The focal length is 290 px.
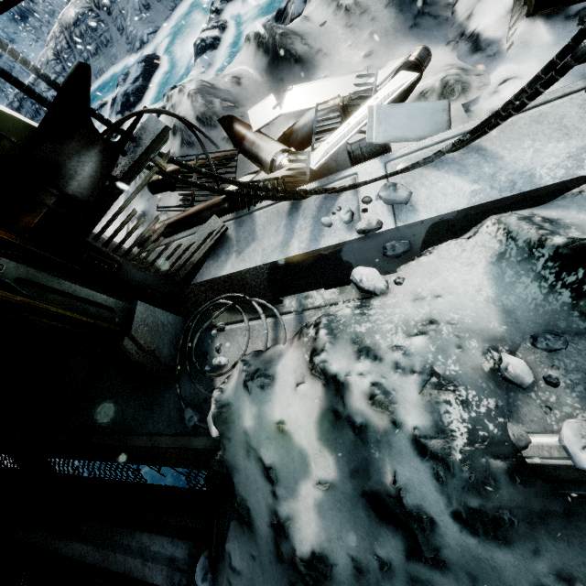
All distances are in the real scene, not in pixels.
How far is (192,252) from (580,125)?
247cm

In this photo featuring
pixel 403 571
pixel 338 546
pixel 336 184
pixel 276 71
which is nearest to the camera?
pixel 403 571

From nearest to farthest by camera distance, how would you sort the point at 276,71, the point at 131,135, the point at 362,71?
the point at 131,135 < the point at 362,71 < the point at 276,71

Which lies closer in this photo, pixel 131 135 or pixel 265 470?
pixel 265 470

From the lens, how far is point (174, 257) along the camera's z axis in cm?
251

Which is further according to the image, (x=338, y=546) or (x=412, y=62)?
(x=412, y=62)

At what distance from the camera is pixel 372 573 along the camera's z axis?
1266mm

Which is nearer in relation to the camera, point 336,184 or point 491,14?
point 336,184

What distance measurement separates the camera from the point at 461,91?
2.21 meters

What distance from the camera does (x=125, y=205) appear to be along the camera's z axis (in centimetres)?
187

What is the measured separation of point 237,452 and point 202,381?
1.93 feet

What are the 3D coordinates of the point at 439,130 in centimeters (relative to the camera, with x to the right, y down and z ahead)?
(96, -106, 192)

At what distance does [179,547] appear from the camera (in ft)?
6.93

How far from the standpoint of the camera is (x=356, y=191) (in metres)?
1.99

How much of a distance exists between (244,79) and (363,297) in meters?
3.67

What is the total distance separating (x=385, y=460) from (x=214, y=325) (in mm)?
1412

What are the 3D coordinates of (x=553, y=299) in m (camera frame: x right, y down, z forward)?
(1.08, 0.03, 1.21)

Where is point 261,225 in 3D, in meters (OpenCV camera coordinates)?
(-0.25, -0.53, 2.30)

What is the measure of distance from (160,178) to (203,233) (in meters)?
1.39

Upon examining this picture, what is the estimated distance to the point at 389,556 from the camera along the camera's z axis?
1.23 meters

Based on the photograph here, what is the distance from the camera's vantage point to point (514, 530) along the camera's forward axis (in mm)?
1094

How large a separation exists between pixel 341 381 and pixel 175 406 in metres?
1.33

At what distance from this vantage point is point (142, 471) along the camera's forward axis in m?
5.54
